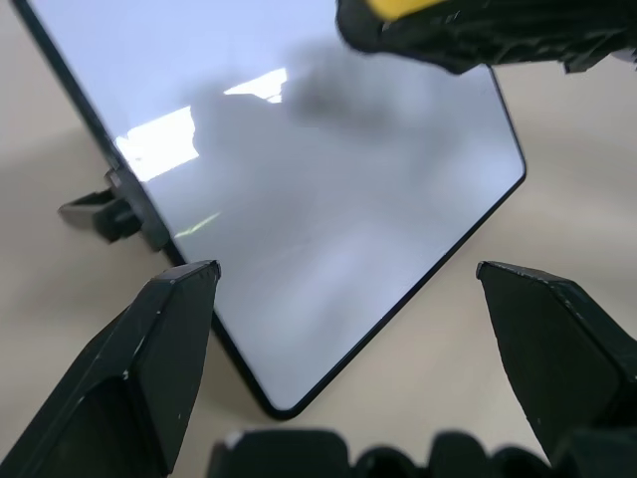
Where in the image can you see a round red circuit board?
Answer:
No round red circuit board in view, so I can't say.
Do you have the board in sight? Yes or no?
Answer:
Yes.
